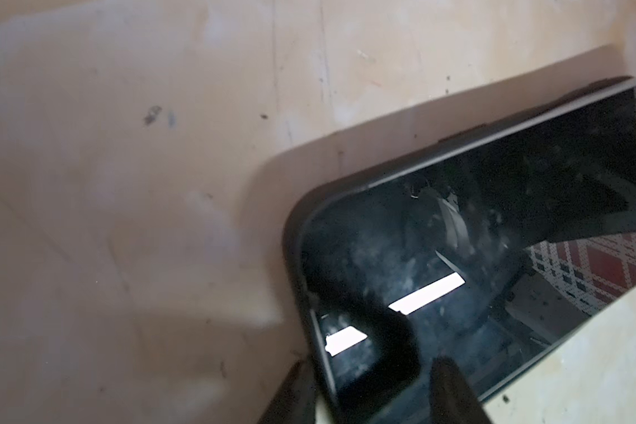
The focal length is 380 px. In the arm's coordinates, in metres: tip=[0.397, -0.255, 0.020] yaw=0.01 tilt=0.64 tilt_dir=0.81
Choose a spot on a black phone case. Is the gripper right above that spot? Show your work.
Black phone case: at (293, 229)
Where the gripper would land: (366, 380)
Offset right in the image ≈ -0.018 m
Offset up in the image ≈ 0.037 m
Image right, in the arm's axes = (cos(yaw), sin(yaw)) = (cos(0.01), sin(0.01)) = (1.000, 0.010)
Image up, in the arm's axes = (-sin(yaw), cos(yaw)) = (-0.010, 1.000)
Move = offset right · image right + offset up · image up = -0.018 · (1.000, 0.010) + 0.037 · (-0.010, 1.000) = (-0.018, 0.037) m
Target = tip + move = (0.397, -0.255) + (-0.018, 0.037) = (0.379, -0.218) m
Distance to move = √((-0.018)² + 0.037²) = 0.041 m
Lined up (within 0.02 m)? 0.041 ≥ 0.02, so no
